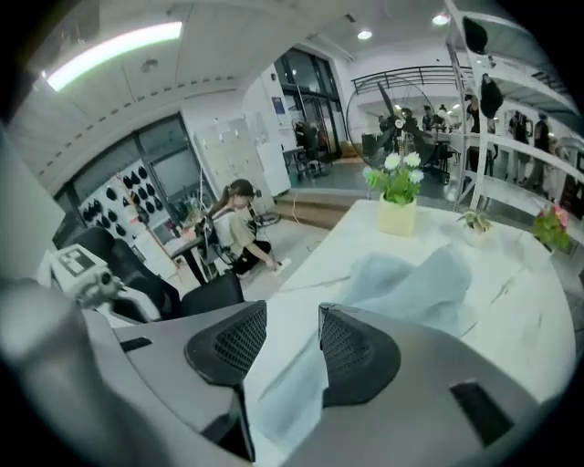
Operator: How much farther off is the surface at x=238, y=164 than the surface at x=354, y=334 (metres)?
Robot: 2.05 m.
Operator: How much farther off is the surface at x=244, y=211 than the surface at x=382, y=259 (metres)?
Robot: 2.17 m.
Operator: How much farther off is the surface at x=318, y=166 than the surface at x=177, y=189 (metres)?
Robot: 1.51 m.
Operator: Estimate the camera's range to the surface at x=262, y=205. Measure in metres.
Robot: 2.62 m.
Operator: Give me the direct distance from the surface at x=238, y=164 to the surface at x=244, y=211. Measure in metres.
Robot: 0.83 m.
